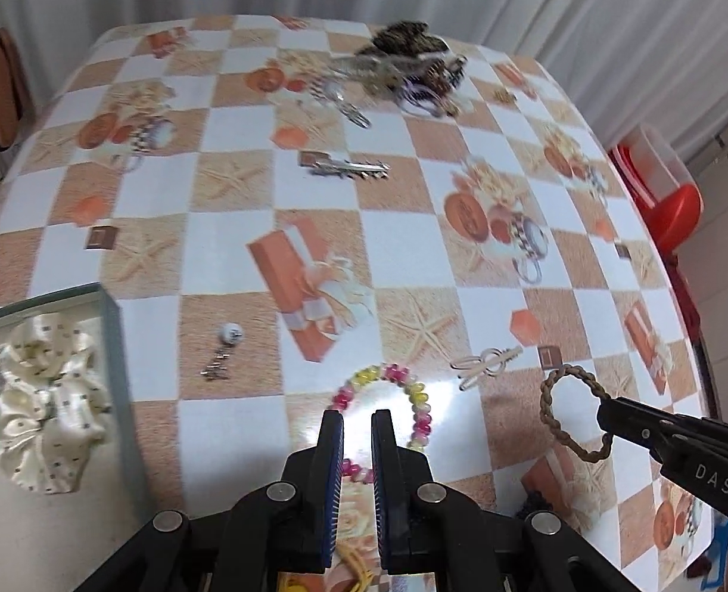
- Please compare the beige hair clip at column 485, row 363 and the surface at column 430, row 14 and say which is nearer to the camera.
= beige hair clip at column 485, row 363
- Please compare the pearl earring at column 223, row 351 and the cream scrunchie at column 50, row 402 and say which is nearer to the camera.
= cream scrunchie
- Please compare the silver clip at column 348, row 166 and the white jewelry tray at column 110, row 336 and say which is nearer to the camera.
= white jewelry tray
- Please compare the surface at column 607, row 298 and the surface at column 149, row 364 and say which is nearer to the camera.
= surface at column 149, row 364
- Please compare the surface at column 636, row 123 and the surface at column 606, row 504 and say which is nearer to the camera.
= surface at column 606, row 504
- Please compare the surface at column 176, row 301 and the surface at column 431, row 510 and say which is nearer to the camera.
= surface at column 431, row 510
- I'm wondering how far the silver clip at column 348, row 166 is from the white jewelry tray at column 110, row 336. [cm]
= 21.4
